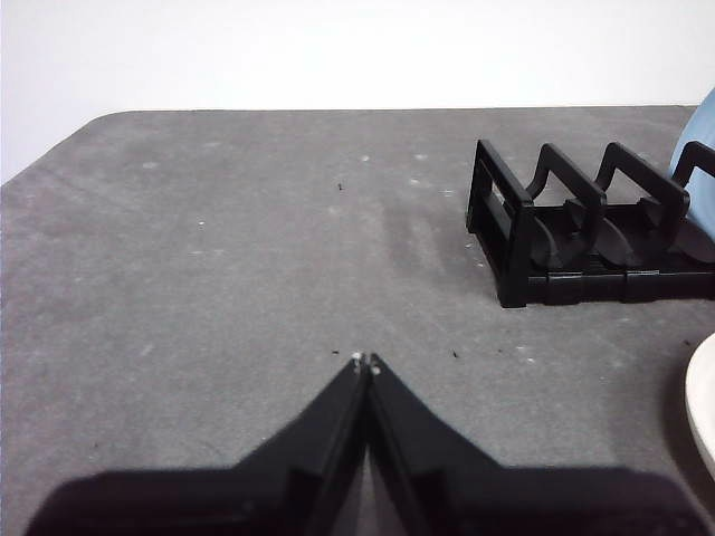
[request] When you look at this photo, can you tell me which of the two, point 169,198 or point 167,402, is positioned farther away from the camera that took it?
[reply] point 169,198
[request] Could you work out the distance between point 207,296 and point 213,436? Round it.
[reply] 12cm
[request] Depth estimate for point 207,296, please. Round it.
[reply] 36cm
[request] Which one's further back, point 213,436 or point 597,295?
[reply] point 597,295
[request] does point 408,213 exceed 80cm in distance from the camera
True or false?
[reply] false
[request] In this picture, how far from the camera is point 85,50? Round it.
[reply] 69cm
